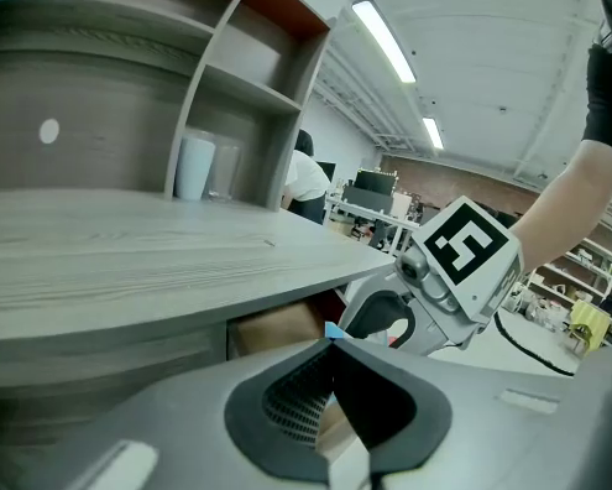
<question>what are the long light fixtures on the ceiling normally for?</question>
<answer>They're for lighting up the room.</answer>
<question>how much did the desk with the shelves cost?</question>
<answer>Can't tell, nothing in the photo shows what it cost.</answer>
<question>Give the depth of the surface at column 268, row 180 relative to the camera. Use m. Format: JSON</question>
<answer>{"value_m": 0.518}</answer>
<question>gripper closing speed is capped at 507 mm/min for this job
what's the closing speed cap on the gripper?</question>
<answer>507 mm/min</answer>
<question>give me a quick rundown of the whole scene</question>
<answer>A wood-grain desk with built-in shelves fills the left side, with a couple of cups standing near its shelf divider. On the right, someone's arm is by a pale gripper device with a black and white square marker, and another gripper's dark fingers are at the bottom. Behind that is a bright room with a person in a white top, workstations and shelving.</answer>
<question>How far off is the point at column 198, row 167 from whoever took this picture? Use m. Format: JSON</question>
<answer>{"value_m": 0.360}</answer>
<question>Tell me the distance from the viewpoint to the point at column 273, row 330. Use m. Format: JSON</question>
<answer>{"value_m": 0.260}</answer>
